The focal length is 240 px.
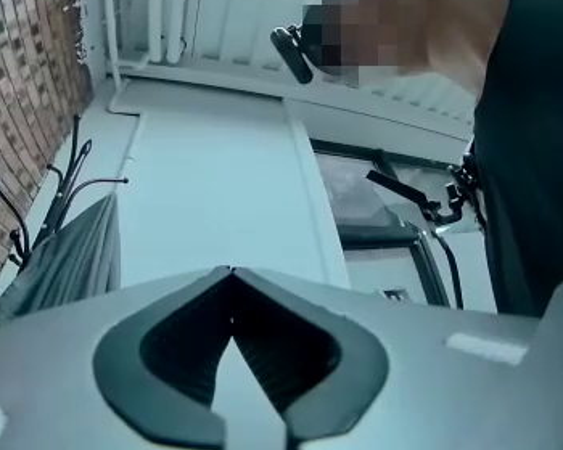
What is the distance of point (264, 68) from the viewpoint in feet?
5.25

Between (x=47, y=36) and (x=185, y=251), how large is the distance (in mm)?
1085

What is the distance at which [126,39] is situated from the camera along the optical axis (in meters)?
1.12

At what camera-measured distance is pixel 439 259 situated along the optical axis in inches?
72.80

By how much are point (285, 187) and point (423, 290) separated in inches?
53.97

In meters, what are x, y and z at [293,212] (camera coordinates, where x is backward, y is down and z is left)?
(-1.231, -0.058, -0.060)

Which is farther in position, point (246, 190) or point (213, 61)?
point (213, 61)

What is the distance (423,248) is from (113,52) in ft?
8.26

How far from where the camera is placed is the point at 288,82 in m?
1.60

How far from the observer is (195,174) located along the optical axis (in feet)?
3.68

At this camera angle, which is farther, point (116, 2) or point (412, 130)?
point (412, 130)

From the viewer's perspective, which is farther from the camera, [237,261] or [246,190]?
[246,190]

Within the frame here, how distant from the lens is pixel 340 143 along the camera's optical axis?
7.191 feet

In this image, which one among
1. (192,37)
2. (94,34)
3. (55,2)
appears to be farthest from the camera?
(192,37)

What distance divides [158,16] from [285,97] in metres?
1.06

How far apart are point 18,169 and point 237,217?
0.95 meters

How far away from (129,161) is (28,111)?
509mm

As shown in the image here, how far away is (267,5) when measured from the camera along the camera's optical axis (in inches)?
45.74

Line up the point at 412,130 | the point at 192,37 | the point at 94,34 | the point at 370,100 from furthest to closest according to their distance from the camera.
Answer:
the point at 412,130, the point at 370,100, the point at 192,37, the point at 94,34

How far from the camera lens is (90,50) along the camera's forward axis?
85.3cm

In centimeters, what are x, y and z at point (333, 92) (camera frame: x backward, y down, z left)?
(-175.3, -102.3, -45.7)

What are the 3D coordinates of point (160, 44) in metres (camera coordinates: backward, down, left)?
(-1.035, -1.047, 0.695)

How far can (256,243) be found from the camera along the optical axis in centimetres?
108.2
